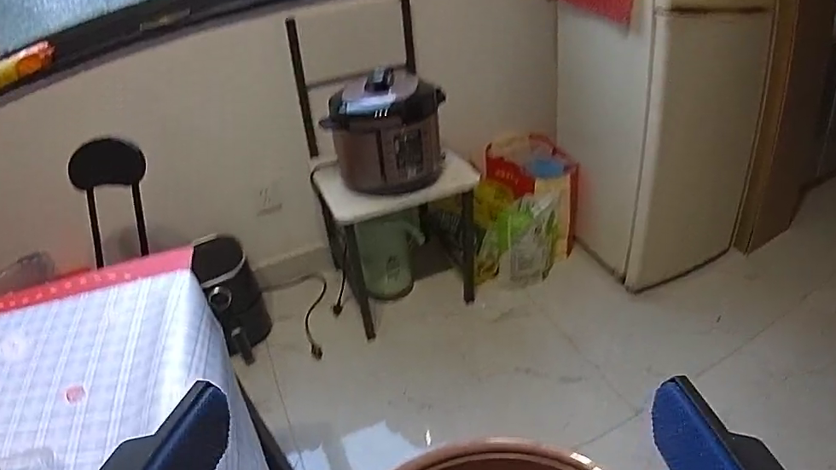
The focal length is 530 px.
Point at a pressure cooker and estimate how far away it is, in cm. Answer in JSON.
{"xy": [385, 117], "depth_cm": 115.4}
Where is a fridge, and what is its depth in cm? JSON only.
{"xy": [659, 97], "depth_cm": 116.4}
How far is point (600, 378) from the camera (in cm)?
128.6
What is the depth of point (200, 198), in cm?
145.1
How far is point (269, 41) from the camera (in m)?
1.313
